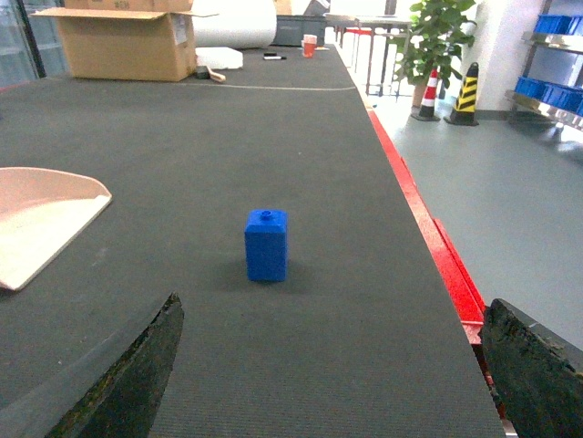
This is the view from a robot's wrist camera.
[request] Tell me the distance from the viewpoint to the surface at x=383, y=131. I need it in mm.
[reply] 966
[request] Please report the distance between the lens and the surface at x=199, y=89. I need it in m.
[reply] 1.367
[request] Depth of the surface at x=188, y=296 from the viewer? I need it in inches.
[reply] 15.9
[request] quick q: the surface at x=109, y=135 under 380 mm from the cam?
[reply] no
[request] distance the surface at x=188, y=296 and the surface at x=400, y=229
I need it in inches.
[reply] 12.4
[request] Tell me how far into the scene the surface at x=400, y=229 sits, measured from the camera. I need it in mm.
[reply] 543
